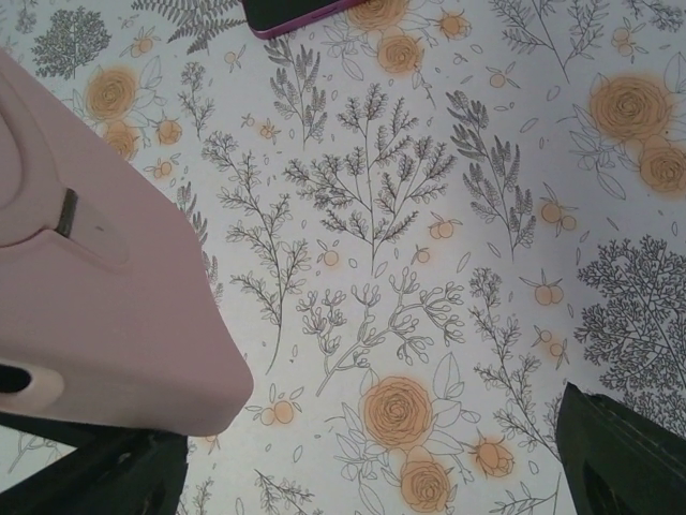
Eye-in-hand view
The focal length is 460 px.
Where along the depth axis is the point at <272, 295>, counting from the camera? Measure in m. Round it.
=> about 0.28 meters
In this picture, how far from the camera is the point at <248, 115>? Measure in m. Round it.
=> about 0.31 meters
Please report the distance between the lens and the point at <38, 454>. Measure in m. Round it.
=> about 0.30 meters
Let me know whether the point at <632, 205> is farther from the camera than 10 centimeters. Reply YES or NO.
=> YES
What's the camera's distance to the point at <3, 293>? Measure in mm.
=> about 65 millimeters
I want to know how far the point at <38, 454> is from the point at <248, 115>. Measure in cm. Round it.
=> about 25 centimeters
